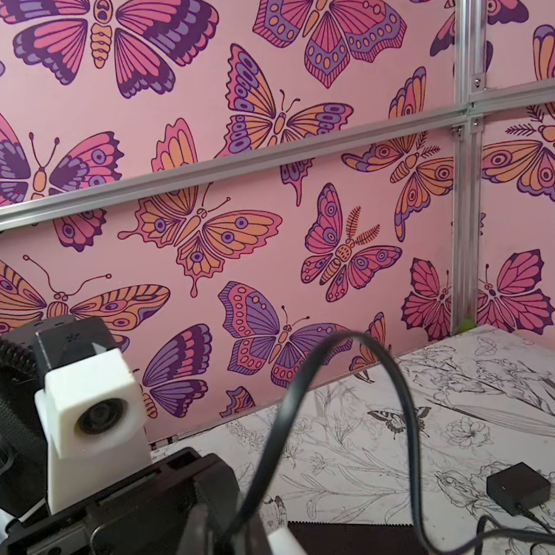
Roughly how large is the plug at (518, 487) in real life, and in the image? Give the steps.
Real span ~ 5.8 cm
Endpoints: (492, 500), (543, 477)
Apparent span = sqrt((543 - 492)**2 + (500 - 477)**2) = 56 px
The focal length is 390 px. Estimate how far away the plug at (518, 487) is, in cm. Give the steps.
Depth = focal length * real span / apparent span = 390 * 5.8 / 56 = 40.4 cm
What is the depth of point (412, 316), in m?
0.817
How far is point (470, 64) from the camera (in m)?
0.673
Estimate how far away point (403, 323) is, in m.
0.815
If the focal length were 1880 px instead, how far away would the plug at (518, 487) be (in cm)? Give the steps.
Depth = focal length * real span / apparent span = 1880 * 5.8 / 56 = 194.7 cm
